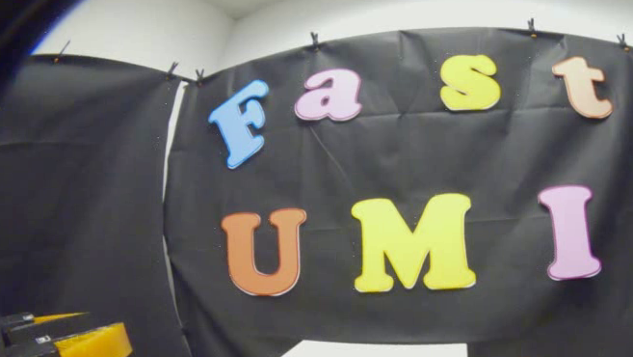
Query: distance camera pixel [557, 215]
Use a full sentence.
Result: Seen from the camera, pixel [557, 215] lies at a depth of 65.2 centimeters.
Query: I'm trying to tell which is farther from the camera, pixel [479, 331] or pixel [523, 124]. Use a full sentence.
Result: Between pixel [523, 124] and pixel [479, 331], the one that lies farther from the camera is pixel [523, 124].
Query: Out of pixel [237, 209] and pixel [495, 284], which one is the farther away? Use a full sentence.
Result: Of pixel [237, 209] and pixel [495, 284], the one with the larger depth is pixel [237, 209].
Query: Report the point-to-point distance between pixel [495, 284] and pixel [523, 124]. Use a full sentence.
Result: The direct distance between pixel [495, 284] and pixel [523, 124] works out to 55.4 centimeters.
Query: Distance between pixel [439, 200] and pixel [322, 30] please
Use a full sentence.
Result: The estimated distance from pixel [322, 30] to pixel [439, 200] is 98.0 centimeters.
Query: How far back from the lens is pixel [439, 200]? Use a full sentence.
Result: Pixel [439, 200] has a depth from the camera of 83.0 centimeters.
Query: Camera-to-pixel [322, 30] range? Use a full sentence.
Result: Pixel [322, 30] lies at roughly 122.7 centimeters from the camera.
